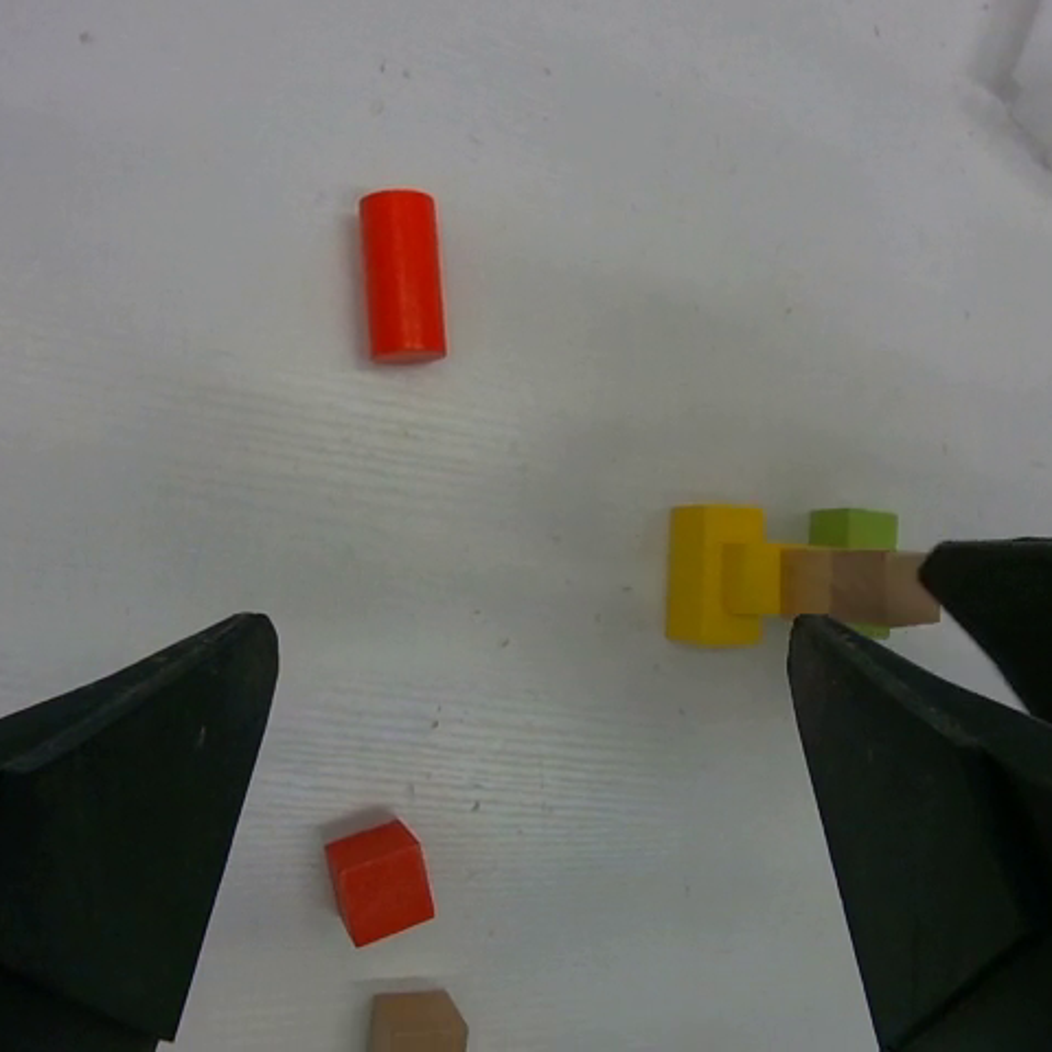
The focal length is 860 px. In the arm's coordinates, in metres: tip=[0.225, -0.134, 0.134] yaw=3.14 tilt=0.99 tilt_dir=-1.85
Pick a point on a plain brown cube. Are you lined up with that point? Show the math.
Plain brown cube: at (408, 1020)
Spot straight below the gripper: (370, 644)
Offset right in the image ≈ 0.012 m
Offset up in the image ≈ -0.115 m
Image right, in the arm's axes = (cos(yaw), sin(yaw)) = (cos(3.14), sin(3.14)) = (-1.000, 0.002)
Image up, in the arm's axes = (-sin(yaw), cos(yaw)) = (-0.002, -1.000)
Move = offset right × image right + offset up × image up = 0.012 × (-1.000, 0.002) + (-0.115) × (-0.002, -1.000) = (-0.012, 0.115) m
Goal = tip + move = (0.225, -0.134) + (-0.012, 0.115) = (0.213, -0.019) m
Distance to move = √((-0.012)² + 0.115²) = 0.116 m
Lined up (within 0.02 m)? 0.116 ≥ 0.02, so no
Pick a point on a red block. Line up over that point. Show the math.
Red block: at (378, 864)
Spot straight below the gripper: (370, 644)
Offset right in the image ≈ 0.000 m
Offset up in the image ≈ -0.064 m
Image right, in the arm's axes = (cos(yaw), sin(yaw)) = (cos(3.14), sin(3.14)) = (-1.000, 0.002)
Image up, in the arm's axes = (-sin(yaw), cos(yaw)) = (-0.002, -1.000)
Move = offset right × image right + offset up × image up = 0.000 × (-1.000, 0.002) + (-0.064) × (-0.002, -1.000) = (0.000, 0.064) m
Goal = tip + move = (0.225, -0.134) + (0.000, 0.064) = (0.225, -0.070) m
Distance to move = √(0.000² + 0.064²) = 0.064 m
Lined up before the move (within 0.02 m)? 0.064 ≥ 0.02, so no
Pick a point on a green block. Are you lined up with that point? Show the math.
Green block: at (836, 527)
Spot straight below the gripper: (370, 644)
Offset right in the image ≈ 0.178 m
Offset up in the image ≈ 0.044 m
Image right, in the arm's axes = (cos(yaw), sin(yaw)) = (cos(3.14), sin(3.14)) = (-1.000, 0.002)
Image up, in the arm's axes = (-sin(yaw), cos(yaw)) = (-0.002, -1.000)
Move = offset right × image right + offset up × image up = 0.178 × (-1.000, 0.002) + 0.044 × (-0.002, -1.000) = (-0.178, -0.044) m
Goal = tip + move = (0.225, -0.134) + (-0.178, -0.044) = (0.047, -0.178) m
Distance to move = √((-0.178)² + (-0.044)²) = 0.183 m
Lined up (within 0.02 m)? 0.183 ≥ 0.02, so no
